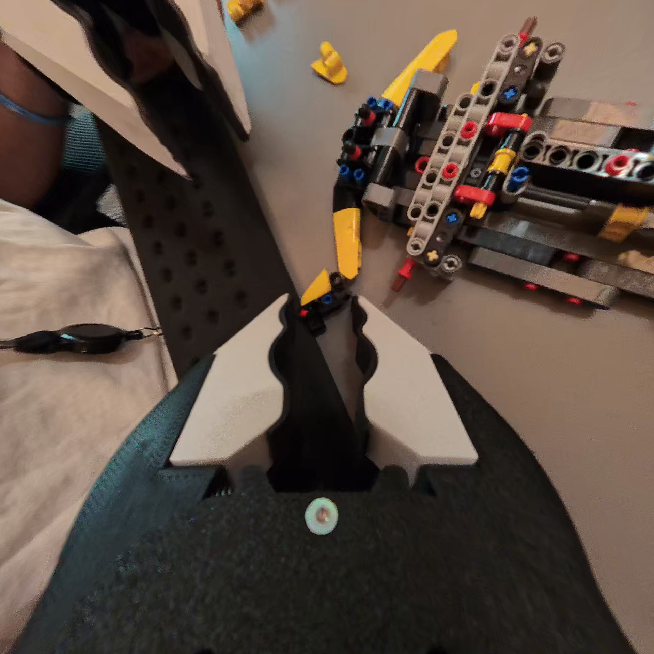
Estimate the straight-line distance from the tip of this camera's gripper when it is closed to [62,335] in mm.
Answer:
168

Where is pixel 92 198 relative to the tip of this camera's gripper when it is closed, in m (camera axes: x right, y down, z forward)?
(-0.260, -0.128, 0.153)

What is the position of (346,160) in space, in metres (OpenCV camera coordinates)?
(0.010, -0.081, 0.134)

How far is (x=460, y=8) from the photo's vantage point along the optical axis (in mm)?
135

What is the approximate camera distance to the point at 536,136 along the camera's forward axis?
102 millimetres

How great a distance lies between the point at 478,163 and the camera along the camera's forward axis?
0.117 metres

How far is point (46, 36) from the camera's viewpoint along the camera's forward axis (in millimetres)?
89

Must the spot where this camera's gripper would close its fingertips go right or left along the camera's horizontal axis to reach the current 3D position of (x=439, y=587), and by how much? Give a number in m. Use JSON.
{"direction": "right", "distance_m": 0.018}

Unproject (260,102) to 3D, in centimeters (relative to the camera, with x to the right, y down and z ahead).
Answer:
(-4.4, -14.8, 18.1)

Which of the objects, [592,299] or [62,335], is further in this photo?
[62,335]

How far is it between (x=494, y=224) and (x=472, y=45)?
0.304 ft

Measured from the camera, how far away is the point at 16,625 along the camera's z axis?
0.421ft

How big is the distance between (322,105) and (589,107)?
12.8 cm

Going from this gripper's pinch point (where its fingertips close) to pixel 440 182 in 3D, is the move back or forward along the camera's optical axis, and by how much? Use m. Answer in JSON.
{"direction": "back", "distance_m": 0.036}

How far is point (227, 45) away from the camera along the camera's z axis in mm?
105

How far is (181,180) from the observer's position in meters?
0.179

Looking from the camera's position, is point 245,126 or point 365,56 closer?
point 245,126

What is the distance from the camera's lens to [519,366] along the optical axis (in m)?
0.125

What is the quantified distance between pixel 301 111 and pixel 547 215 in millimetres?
148

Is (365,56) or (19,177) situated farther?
(19,177)

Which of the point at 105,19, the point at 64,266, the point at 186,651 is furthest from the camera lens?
the point at 64,266

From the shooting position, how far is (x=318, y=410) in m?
0.144

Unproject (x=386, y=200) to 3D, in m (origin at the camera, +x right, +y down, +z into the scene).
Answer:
(0.026, -0.057, 0.122)

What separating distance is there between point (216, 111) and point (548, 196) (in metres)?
0.200

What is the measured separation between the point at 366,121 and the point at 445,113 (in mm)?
38

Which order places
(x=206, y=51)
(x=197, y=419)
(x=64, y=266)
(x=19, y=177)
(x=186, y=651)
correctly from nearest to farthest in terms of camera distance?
(x=186, y=651), (x=197, y=419), (x=206, y=51), (x=64, y=266), (x=19, y=177)

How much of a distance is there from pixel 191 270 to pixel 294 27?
165mm
